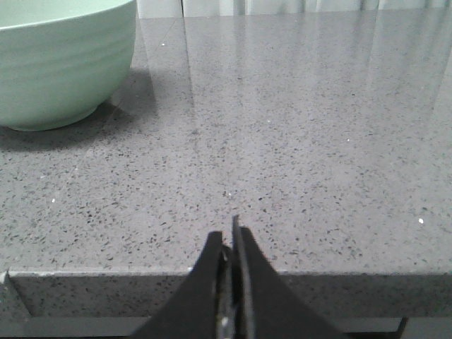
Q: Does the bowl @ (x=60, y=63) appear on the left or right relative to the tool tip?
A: left
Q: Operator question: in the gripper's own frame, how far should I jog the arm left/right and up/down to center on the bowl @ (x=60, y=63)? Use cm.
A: left 12.0, up 4.8
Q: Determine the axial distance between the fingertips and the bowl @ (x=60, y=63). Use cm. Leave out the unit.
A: 15.9
